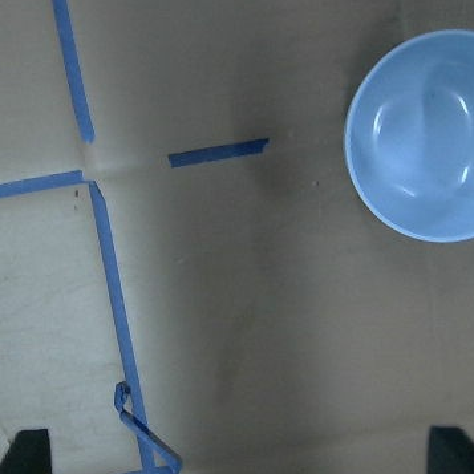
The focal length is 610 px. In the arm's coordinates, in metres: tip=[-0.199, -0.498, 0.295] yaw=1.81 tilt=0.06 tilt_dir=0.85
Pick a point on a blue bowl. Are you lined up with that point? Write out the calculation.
Blue bowl: at (449, 117)
Going straight down, the gripper lands at: (198, 230)
Gap right in the picture: about 0.181 m
Gap up in the picture: about 0.080 m
Picture right, in the arm's axes = (cos(yaw), sin(yaw)) = (cos(1.81), sin(1.81)) = (-0.237, 0.972)
Picture up, in the arm's axes = (-sin(yaw), cos(yaw)) = (-0.972, -0.237)
Move = gap right * picture right + gap up * picture up = 0.181 * (-0.237, 0.972) + 0.080 * (-0.972, -0.237) = (-0.121, 0.157) m
Target = tip + move = (-0.199, -0.498) + (-0.121, 0.157) = (-0.320, -0.341) m
Length of the move = sqrt((-0.121)^2 + 0.157^2) = 0.198 m
Lined up (within 0.02 m)? 0.198 >= 0.02, so no
